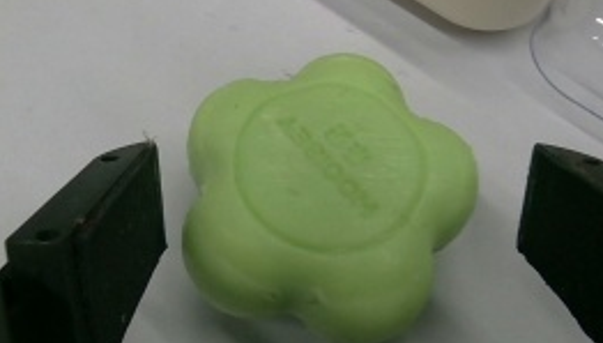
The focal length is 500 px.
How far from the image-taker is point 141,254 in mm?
83

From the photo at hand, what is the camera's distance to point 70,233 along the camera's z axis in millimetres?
65

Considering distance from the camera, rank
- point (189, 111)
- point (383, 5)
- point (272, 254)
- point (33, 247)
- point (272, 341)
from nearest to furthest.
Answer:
point (33, 247), point (272, 254), point (272, 341), point (189, 111), point (383, 5)

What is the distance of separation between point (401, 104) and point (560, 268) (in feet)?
0.149

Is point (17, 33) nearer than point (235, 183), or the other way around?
point (235, 183)

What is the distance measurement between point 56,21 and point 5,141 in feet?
0.146

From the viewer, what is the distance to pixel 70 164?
135mm

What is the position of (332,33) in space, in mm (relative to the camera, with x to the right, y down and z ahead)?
(10, -45, 161)

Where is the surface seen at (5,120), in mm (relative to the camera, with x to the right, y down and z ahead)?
(-84, -14, 140)

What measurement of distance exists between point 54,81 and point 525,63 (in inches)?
5.76

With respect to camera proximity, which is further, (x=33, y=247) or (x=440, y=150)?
(x=440, y=150)

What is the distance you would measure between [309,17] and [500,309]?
0.342 ft

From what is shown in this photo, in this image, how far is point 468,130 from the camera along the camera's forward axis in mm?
147

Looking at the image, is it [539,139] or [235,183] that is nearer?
[235,183]

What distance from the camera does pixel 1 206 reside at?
0.129 metres

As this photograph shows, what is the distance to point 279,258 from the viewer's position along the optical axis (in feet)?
0.304

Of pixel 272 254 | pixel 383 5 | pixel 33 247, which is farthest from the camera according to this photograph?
pixel 383 5

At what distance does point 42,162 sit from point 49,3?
0.060 metres

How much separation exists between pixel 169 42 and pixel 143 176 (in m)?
0.084

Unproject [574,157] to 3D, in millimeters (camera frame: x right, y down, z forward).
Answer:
(48, -2, 88)

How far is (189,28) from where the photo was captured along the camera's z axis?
0.159 m

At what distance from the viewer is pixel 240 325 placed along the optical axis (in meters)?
0.119

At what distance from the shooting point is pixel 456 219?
0.102 m
